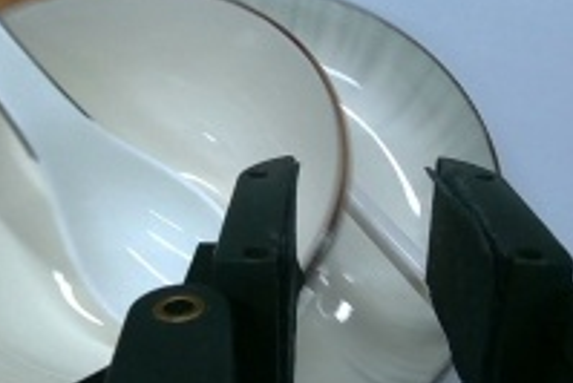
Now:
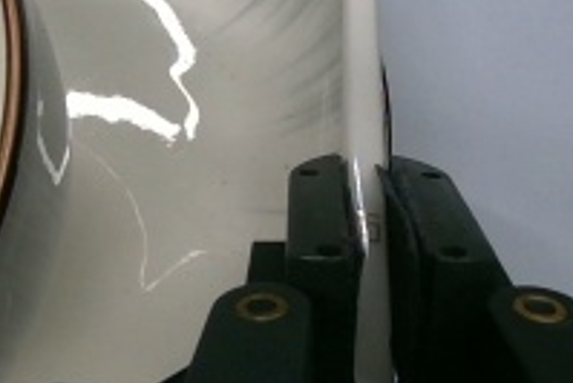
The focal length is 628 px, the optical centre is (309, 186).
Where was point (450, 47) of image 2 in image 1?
[525, 144]
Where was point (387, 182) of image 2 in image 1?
on the gripper
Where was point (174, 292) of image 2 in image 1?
[365, 293]
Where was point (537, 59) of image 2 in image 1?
out of view
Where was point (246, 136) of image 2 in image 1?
[401, 198]
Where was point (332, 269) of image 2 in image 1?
on the gripper
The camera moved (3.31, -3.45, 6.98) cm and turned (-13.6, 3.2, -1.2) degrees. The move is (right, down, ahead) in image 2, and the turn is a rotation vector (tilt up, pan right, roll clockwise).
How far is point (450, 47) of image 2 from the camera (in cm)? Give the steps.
Match in image 1: (525, 144)
Lens distortion: small
Without the rotation = (525, 144) rotated by (13.6, -3.2, 1.2) degrees = (497, -5)
Shift in y = -5 - 47 = -52 px
Pixels from centre = -5 - 186 = -191 px
Depth = (focal length * move down - pixels from centre * move ahead) / shift = (628 * (-3.45) - (-191) * 6.98) / (-52) = (-2166.6 - (-1333.18)) / (-52) = -833.42 / (-52) = 16.0 cm
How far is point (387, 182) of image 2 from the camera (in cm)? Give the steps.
Match in image 1: it moves with the camera, so can't triangulate
Depth by eye ≈ 9.7 cm
